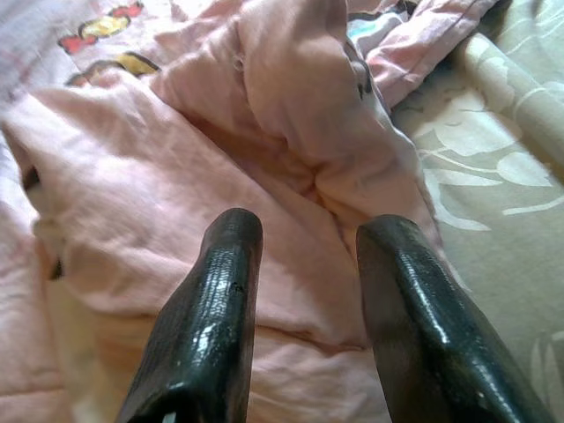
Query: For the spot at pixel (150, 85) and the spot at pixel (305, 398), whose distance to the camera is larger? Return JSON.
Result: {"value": "spot at pixel (150, 85)"}
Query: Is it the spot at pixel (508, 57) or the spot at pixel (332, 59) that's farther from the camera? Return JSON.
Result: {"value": "spot at pixel (508, 57)"}
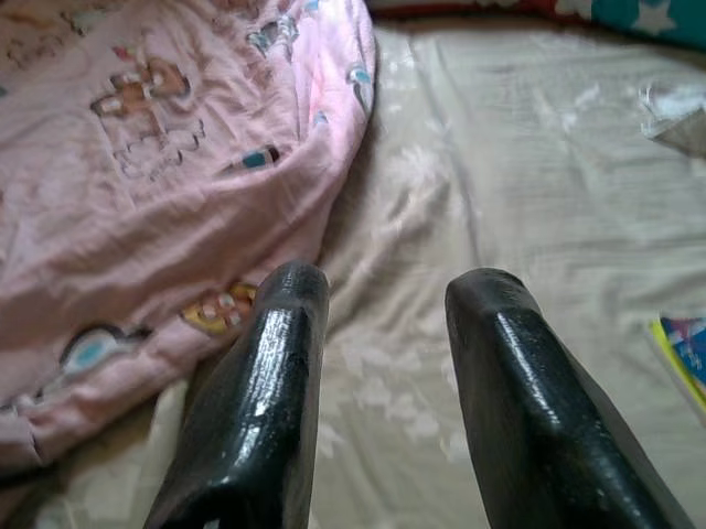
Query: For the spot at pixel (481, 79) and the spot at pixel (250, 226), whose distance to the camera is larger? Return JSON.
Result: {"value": "spot at pixel (481, 79)"}
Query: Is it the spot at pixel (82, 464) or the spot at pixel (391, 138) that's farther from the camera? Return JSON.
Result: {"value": "spot at pixel (391, 138)"}
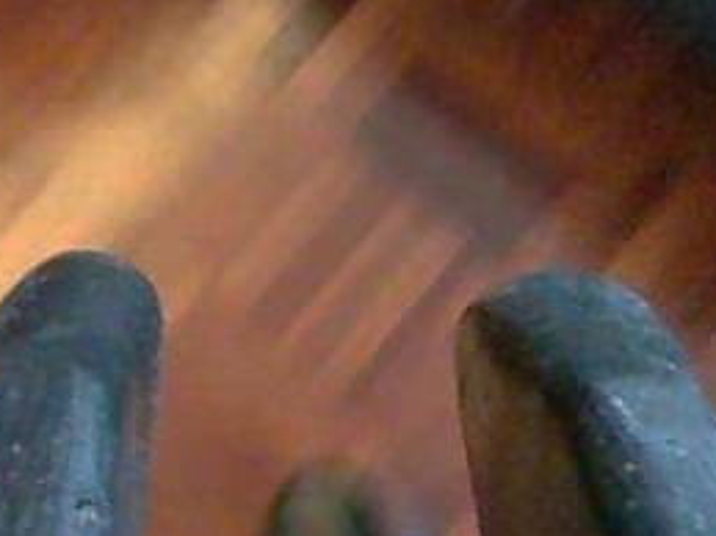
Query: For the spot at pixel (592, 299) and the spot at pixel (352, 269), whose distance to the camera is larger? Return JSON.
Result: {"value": "spot at pixel (352, 269)"}
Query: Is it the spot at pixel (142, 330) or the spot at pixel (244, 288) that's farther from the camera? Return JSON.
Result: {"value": "spot at pixel (244, 288)"}
